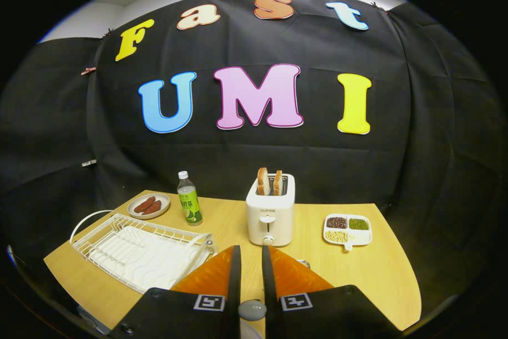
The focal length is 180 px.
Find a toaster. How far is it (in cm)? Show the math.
Position in the image: (269, 208)
Edge pixels: (247, 209), (293, 209)
Size in pixels = 293 - 247 = 46 px
Physical size ≈ 11.0 cm
Depth = focal length · physical size / size in pixels = 180 · 11.0 / 46 = 43.0 cm
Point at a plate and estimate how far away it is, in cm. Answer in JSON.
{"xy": [160, 197], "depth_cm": 74.3}
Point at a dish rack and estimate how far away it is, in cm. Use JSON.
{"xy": [148, 253], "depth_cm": 42.0}
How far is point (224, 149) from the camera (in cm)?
73.8
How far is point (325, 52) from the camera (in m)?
0.541
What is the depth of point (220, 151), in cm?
74.4
